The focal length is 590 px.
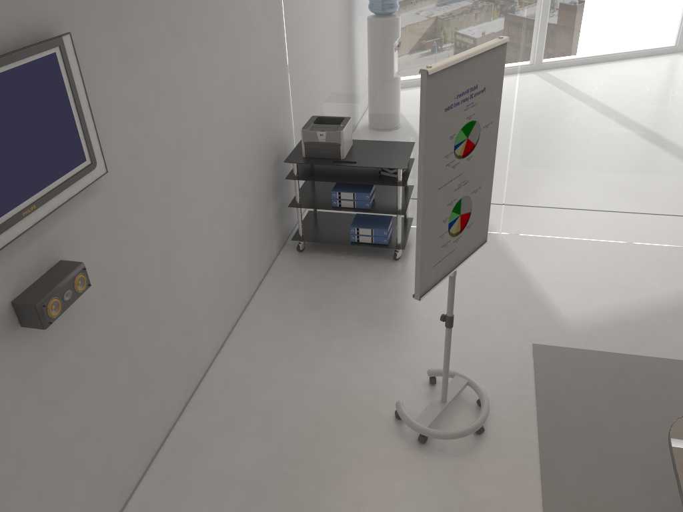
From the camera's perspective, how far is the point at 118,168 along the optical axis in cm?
277

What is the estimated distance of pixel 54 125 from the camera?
226cm

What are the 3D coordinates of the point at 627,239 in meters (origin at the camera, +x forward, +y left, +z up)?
(5.07, -2.45, 0.15)

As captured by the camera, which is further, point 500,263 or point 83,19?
point 500,263

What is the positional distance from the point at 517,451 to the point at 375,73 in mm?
3079

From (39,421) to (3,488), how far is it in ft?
0.89

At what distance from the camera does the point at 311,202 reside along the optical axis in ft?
16.4

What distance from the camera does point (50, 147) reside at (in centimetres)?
225

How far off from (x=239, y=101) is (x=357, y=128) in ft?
4.38

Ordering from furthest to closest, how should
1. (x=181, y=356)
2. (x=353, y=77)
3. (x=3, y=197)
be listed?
(x=353, y=77) → (x=181, y=356) → (x=3, y=197)

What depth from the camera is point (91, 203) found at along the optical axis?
8.54ft

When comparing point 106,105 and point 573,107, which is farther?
point 573,107

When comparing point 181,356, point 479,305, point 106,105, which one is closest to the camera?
point 106,105

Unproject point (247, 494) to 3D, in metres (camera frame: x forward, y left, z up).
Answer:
(3.10, 0.49, -1.25)

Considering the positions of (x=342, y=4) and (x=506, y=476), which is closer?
(x=506, y=476)

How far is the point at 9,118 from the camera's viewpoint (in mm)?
2039

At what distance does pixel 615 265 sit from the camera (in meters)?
4.81

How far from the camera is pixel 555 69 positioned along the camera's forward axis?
4500 mm

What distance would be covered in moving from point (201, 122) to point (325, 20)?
1.72 metres

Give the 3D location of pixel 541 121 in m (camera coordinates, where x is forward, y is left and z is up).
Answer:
(4.72, -1.60, 1.08)

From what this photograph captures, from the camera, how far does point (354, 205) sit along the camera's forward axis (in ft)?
15.9

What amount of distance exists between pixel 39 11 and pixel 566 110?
149 inches

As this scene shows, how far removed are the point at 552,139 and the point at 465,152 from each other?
96.3 inches
